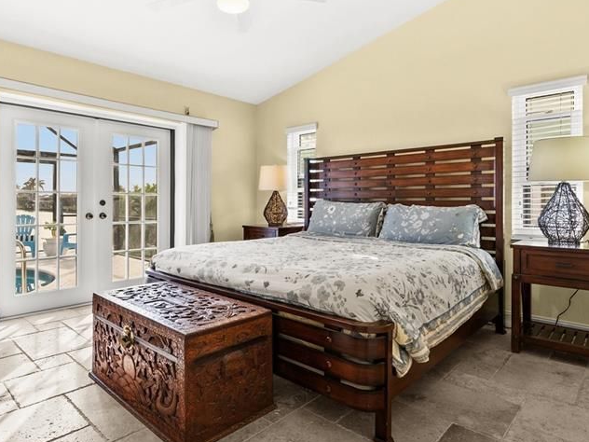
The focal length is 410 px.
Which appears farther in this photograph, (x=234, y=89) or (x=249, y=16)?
(x=234, y=89)

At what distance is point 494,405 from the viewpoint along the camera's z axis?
2.32 metres

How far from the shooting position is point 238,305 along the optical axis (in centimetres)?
224

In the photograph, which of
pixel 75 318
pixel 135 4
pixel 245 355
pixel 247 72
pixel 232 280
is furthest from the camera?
pixel 247 72

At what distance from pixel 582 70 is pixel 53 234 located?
4841 millimetres

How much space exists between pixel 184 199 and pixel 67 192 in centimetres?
125

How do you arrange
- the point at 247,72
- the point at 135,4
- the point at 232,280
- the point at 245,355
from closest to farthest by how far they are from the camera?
the point at 245,355 < the point at 232,280 < the point at 135,4 < the point at 247,72

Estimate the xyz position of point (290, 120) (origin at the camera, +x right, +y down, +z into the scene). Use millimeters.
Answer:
(-70, -1300, 5309)

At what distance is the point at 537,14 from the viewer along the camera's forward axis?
11.3 ft

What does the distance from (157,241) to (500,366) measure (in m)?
3.69

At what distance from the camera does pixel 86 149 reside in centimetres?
415

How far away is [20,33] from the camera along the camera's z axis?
3.31 metres

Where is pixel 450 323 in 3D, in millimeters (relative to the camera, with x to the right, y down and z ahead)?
(930, 611, 2575)

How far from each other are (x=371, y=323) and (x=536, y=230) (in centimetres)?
236

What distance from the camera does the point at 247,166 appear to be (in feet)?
18.5

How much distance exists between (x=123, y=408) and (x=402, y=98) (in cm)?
368

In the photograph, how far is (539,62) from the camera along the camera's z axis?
3.46 metres

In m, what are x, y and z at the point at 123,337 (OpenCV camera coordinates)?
(-0.91, 0.61, 2.17)

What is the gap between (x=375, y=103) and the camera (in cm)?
449

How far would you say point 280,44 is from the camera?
13.9 ft

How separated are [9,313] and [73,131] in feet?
6.06

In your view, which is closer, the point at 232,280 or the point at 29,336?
the point at 232,280

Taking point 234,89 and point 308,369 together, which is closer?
point 308,369
